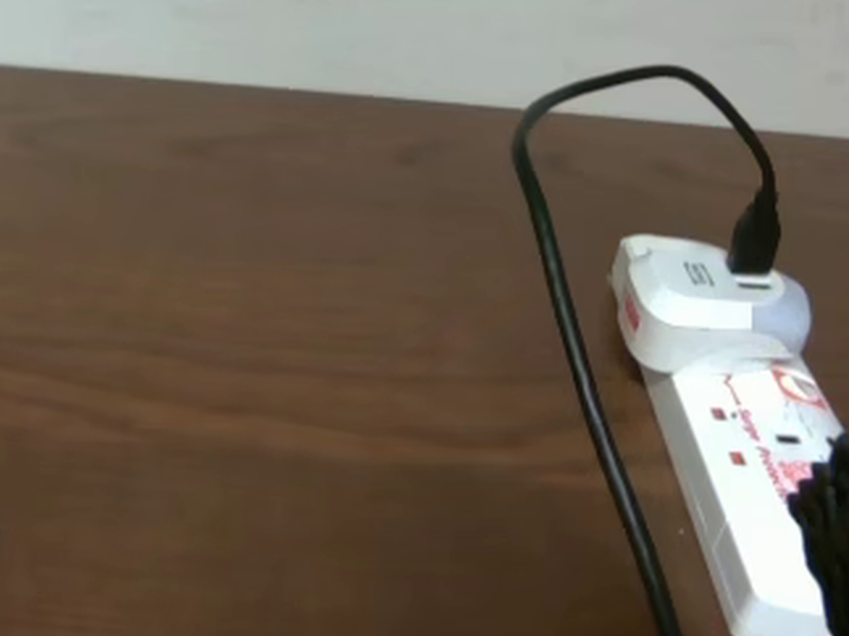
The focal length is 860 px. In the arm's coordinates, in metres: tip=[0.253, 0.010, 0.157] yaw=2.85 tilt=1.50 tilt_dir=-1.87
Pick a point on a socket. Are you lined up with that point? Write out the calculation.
Socket: pixel (747, 474)
Where the gripper would land, going straight down: below the image
Error right in the image ~ 0.139 m
Error up in the image ~ 0.151 m
Image right, in the arm's axes = (cos(yaw), sin(yaw)) = (cos(2.85), sin(2.85)) = (-0.958, 0.287)
Image up, in the arm's axes = (-sin(yaw), cos(yaw)) = (-0.287, -0.958)
Move = error right * image right + error up * image up = 0.139 * (-0.958, 0.287) + 0.151 * (-0.287, -0.958) = (-0.176, -0.105) m
Target = tip + move = (0.253, 0.010) + (-0.176, -0.105) = (0.077, -0.095) m
Length of the move = sqrt((-0.176)**2 + (-0.105)**2) = 0.205 m
Lined up (within 0.02 m)? 0.205 >= 0.02, so no
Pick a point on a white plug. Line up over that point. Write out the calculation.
White plug: pixel (705, 298)
Where the gripper would land, going straight down: below the image
Error right in the image ~ 0.137 m
Error up in the image ~ 0.210 m
Image right, in the arm's axes = (cos(yaw), sin(yaw)) = (cos(2.85), sin(2.85)) = (-0.958, 0.287)
Image up, in the arm's axes = (-sin(yaw), cos(yaw)) = (-0.287, -0.958)
Move = error right * image right + error up * image up = 0.137 * (-0.958, 0.287) + 0.210 * (-0.287, -0.958) = (-0.192, -0.162) m
Target = tip + move = (0.253, 0.010) + (-0.192, -0.162) = (0.061, -0.152) m
Length of the move = sqrt((-0.192)**2 + (-0.162)**2) = 0.251 m
Already lined up (within 0.02 m)? 0.251 >= 0.02, so no
